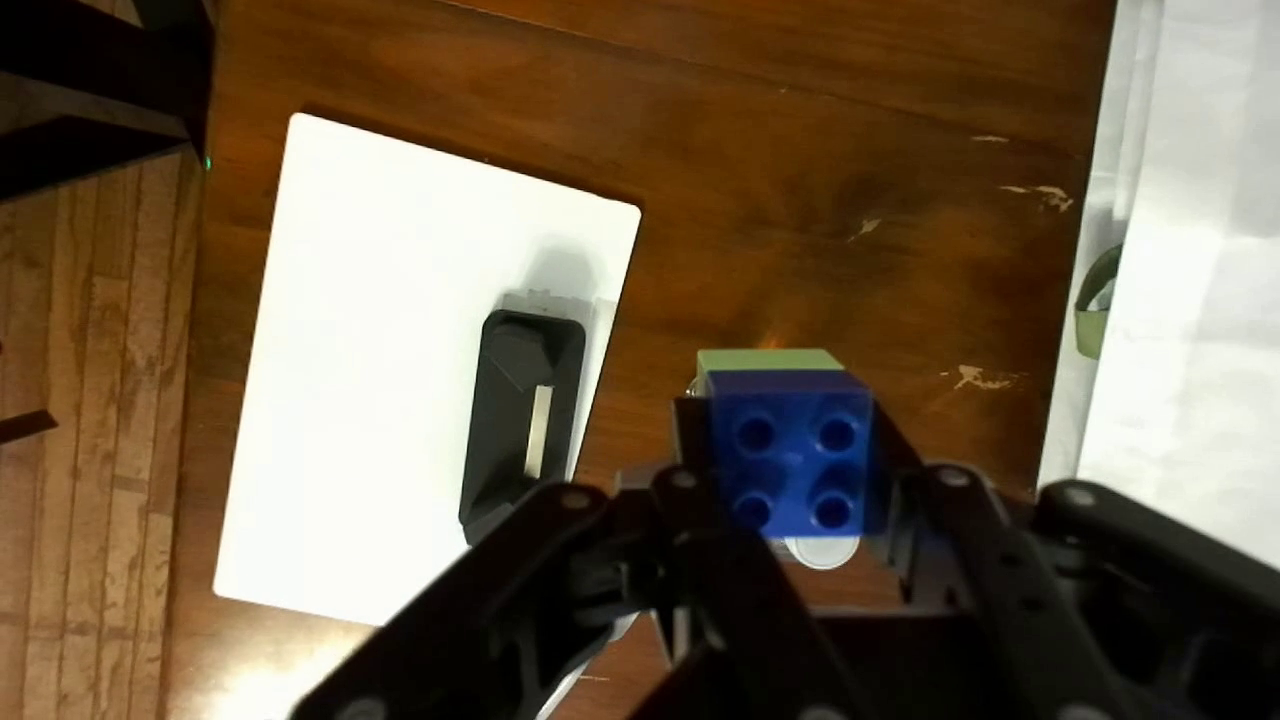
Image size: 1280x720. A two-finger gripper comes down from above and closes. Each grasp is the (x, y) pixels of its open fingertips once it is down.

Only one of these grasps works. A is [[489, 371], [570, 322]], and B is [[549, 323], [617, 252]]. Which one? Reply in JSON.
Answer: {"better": "A", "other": "finger_hits_object"}

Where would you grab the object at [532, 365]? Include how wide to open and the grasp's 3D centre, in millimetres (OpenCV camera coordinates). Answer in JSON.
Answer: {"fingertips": [[483, 289], [572, 402]], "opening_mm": 82, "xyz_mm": [-66, -10, 419]}

